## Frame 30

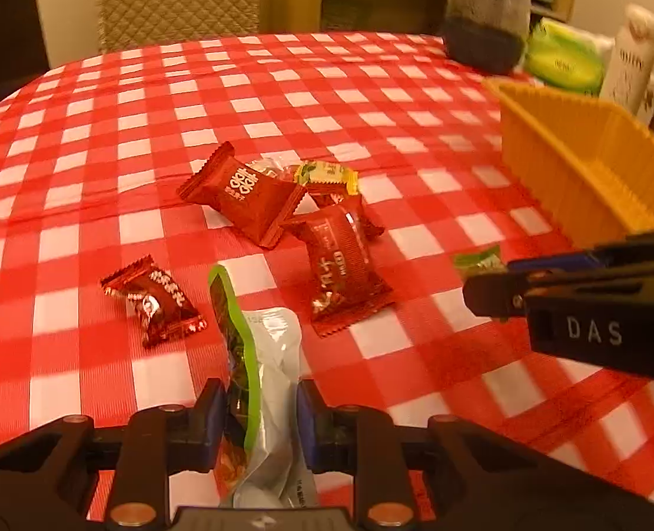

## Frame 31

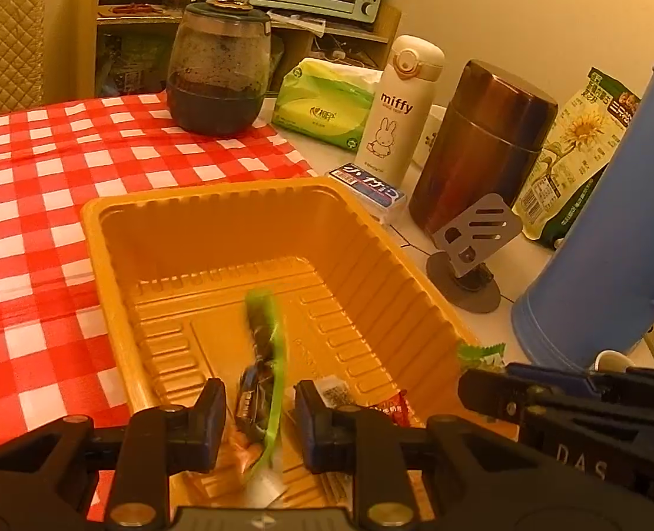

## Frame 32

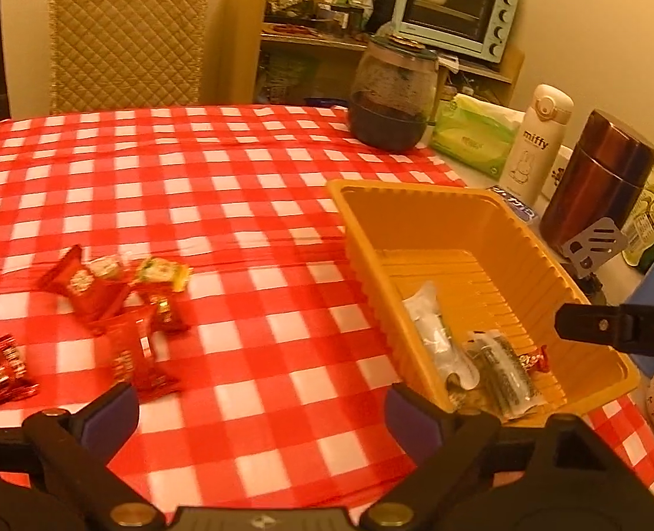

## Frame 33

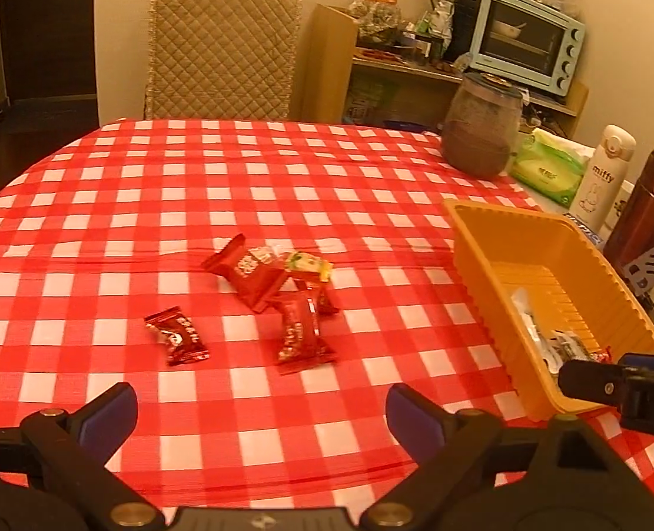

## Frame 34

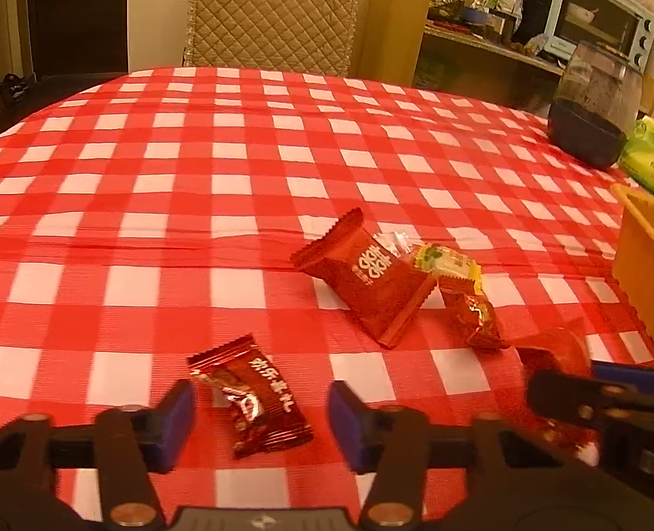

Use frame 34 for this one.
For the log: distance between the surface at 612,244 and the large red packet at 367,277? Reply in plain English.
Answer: The 3D distance between the surface at 612,244 and the large red packet at 367,277 comes to 297 millimeters.
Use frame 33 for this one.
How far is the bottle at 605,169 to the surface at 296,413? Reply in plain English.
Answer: The real-world distance between the bottle at 605,169 and the surface at 296,413 is approximately 604 millimeters.
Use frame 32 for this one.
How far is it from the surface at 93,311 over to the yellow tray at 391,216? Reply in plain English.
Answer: As the crow flies, the surface at 93,311 to the yellow tray at 391,216 is 286 millimeters.
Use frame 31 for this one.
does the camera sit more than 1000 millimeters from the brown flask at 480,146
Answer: Nope.
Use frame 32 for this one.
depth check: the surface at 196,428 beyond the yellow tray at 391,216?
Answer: Nope.
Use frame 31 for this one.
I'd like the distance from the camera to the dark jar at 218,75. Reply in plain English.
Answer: By my estimate, the dark jar at 218,75 is 463 millimeters from the camera.
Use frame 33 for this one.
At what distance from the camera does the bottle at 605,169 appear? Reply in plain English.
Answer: By my estimate, the bottle at 605,169 is 585 millimeters from the camera.
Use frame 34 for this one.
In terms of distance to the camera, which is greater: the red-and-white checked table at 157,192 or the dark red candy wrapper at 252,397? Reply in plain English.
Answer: Out of the red-and-white checked table at 157,192 and the dark red candy wrapper at 252,397, the one further from the camera is the red-and-white checked table.
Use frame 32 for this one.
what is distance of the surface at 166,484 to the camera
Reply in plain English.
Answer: The distance between the camera and the surface at 166,484 comes out to 223 millimeters.
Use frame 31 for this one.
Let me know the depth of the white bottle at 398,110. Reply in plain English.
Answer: The white bottle at 398,110 has a depth from the camera of 477 millimeters.
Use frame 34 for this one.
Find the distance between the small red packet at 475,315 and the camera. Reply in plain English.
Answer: The z-distance from the camera to the small red packet at 475,315 is 219 millimeters.
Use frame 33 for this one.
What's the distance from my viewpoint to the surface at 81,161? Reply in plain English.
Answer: By my estimate, the surface at 81,161 is 521 millimeters from the camera.
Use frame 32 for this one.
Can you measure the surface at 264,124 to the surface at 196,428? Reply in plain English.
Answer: Straight-line distance, the surface at 264,124 to the surface at 196,428: 489 millimeters.
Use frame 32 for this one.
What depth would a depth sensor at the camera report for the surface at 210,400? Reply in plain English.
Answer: The distance from the camera to the surface at 210,400 is 276 millimeters.
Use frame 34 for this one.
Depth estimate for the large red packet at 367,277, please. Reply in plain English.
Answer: By my estimate, the large red packet at 367,277 is 216 millimeters from the camera.
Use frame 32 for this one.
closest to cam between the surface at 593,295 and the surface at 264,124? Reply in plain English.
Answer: Of the two, the surface at 593,295 and the surface at 264,124, the one nearest the camera is the surface at 593,295.
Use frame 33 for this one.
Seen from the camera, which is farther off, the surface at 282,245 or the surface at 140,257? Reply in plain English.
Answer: Of the surface at 282,245 and the surface at 140,257, the one with the larger depth is the surface at 282,245.
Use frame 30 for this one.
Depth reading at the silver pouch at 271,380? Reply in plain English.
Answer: The distance between the lens and the silver pouch at 271,380 is 137 millimeters.
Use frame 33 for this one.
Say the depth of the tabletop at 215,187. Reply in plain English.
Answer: The tabletop at 215,187 appears at a camera distance of 524 millimeters.
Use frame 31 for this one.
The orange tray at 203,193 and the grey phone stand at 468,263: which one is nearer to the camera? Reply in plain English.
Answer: Depth-wise, of the orange tray at 203,193 and the grey phone stand at 468,263, the nearer is the orange tray.
